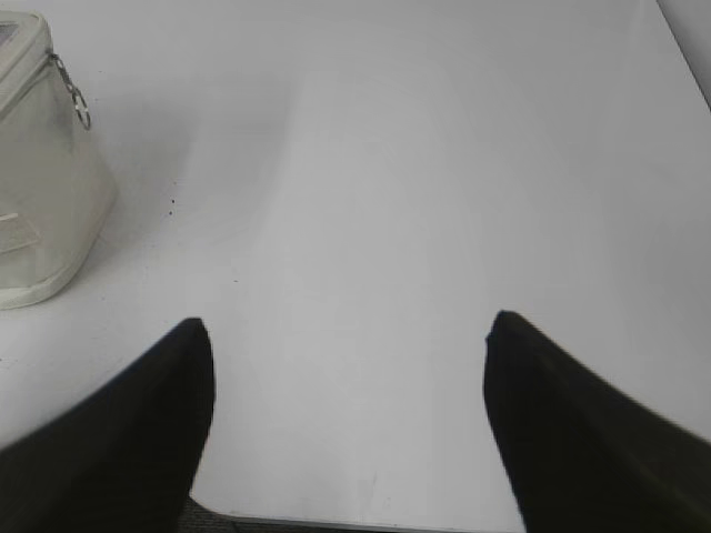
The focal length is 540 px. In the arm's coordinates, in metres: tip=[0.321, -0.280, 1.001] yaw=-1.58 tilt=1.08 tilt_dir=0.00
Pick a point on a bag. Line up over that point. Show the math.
Bag: at (44, 212)
Going straight down, the gripper lands: below the image
Gap right in the image: about -0.189 m
Gap up in the image: about 0.175 m
Image right, in the arm's axes = (cos(yaw), sin(yaw)) = (cos(-1.58), sin(-1.58)) = (-0.009, -1.000)
Image up, in the arm's axes = (-sin(yaw), cos(yaw)) = (1.000, -0.009)
Move = gap right * image right + gap up * image up = -0.189 * (-0.009, -1.000) + 0.175 * (1.000, -0.009) = (0.177, 0.187) m
Target = tip + move = (0.321, -0.280) + (0.177, 0.187) = (0.498, -0.093) m
Length of the move = sqrt(0.177^2 + 0.187^2) = 0.257 m
Lined up to begin with (within 0.02 m)? 0.257 >= 0.02, so no
